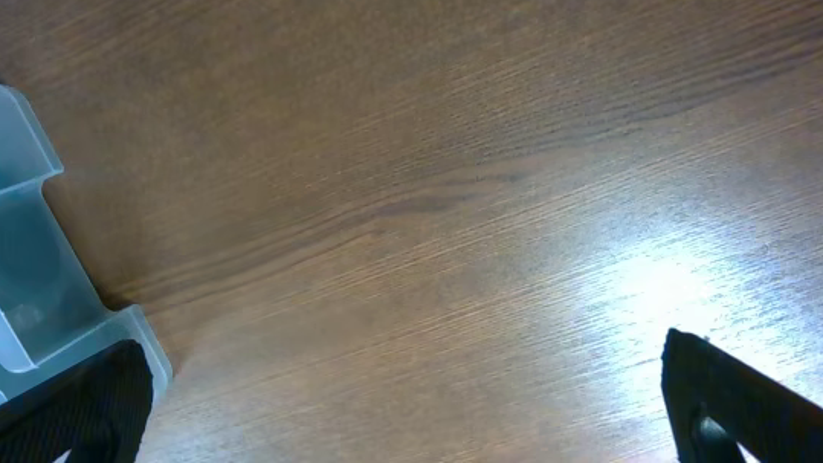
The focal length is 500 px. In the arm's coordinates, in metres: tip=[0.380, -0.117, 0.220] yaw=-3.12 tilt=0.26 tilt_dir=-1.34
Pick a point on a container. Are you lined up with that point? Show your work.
Container: at (11, 318)
Spot straight below the gripper: (406, 178)
Gap right in the image ≈ -0.212 m
Gap up in the image ≈ -0.068 m
Image right, in the arm's axes = (cos(yaw), sin(yaw)) = (cos(-3.12), sin(-3.12)) = (-1.000, -0.022)
Image up, in the arm's axes = (-sin(yaw), cos(yaw)) = (0.022, -1.000)
Move = gap right · image right + gap up · image up = -0.212 · (-1.000, -0.022) + (-0.068) · (0.022, -1.000) = (0.211, 0.073) m
Goal = tip + move = (0.380, -0.117) + (0.211, 0.073) = (0.591, -0.044) m
Length of the move = √(0.211² + 0.073²) = 0.223 m
Lined up (within 0.02 m)? 0.223 ≥ 0.02, so no
